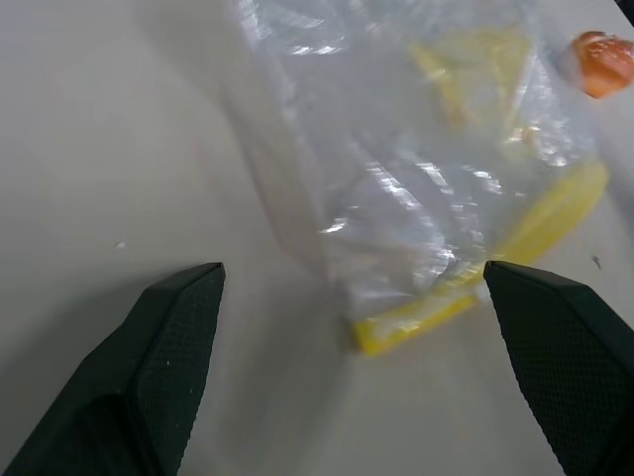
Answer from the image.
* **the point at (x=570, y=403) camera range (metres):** 0.069
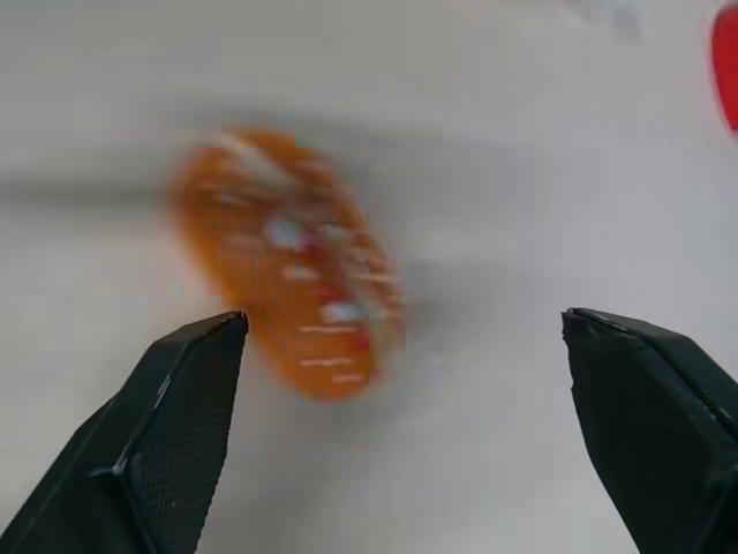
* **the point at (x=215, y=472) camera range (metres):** 0.081
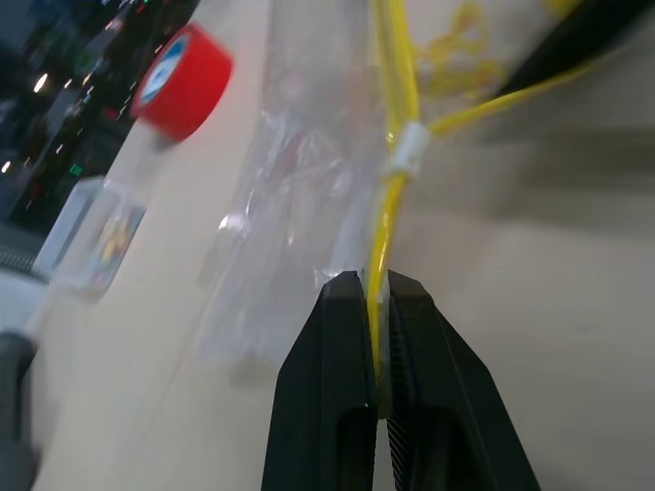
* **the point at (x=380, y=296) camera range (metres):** 0.079
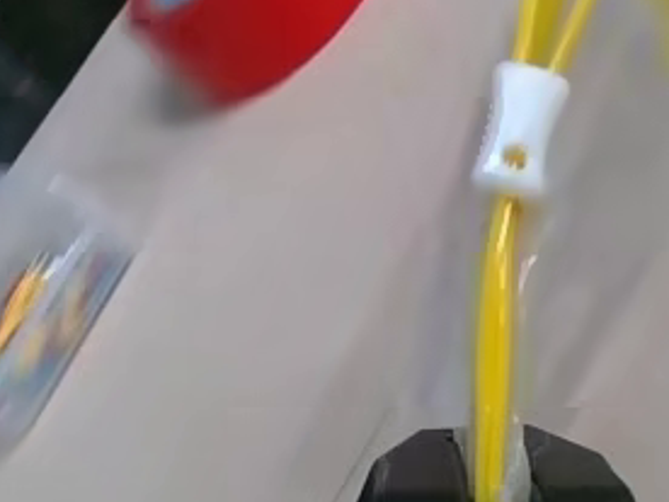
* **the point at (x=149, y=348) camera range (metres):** 0.337
